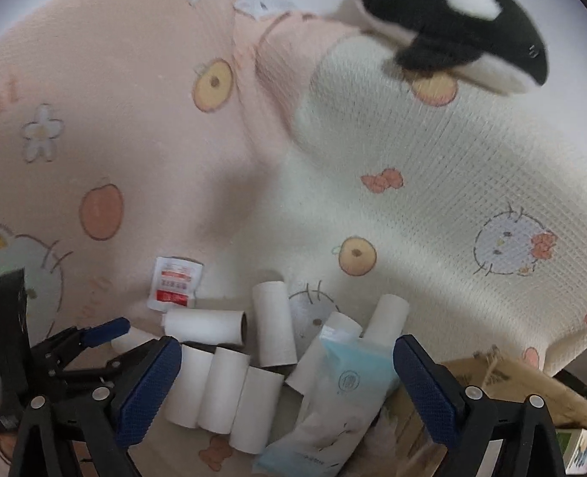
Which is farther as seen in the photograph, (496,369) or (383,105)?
(383,105)

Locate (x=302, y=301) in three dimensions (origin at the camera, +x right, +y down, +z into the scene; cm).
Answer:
(1.1, 7.7, 31.6)

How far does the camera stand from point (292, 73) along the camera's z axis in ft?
0.79

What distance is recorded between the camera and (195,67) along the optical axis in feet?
0.87

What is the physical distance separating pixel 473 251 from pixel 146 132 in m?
0.44

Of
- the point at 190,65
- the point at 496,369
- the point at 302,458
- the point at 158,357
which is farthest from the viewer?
the point at 190,65

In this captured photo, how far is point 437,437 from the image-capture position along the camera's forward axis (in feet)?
0.19

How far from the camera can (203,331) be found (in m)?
0.26

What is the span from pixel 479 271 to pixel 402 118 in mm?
229

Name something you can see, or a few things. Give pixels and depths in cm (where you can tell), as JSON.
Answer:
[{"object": "pale blue soft pack", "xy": [340, 408]}, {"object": "cardboard box", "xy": [510, 383]}, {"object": "cream blanket", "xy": [433, 195], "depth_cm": 26.5}, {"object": "large pink blanket", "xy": [122, 136], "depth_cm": 24.9}, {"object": "white cardboard tubes", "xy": [237, 383], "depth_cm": 24.0}]

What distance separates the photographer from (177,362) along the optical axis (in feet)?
0.31

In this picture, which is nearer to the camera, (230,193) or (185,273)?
(185,273)

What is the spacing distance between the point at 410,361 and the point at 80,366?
15.48 inches

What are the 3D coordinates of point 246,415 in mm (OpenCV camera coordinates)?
(-48, 178, 217)

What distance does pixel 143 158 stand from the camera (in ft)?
0.94

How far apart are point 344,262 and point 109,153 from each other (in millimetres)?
332

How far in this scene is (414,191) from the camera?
279 millimetres

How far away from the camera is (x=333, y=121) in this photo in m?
0.27
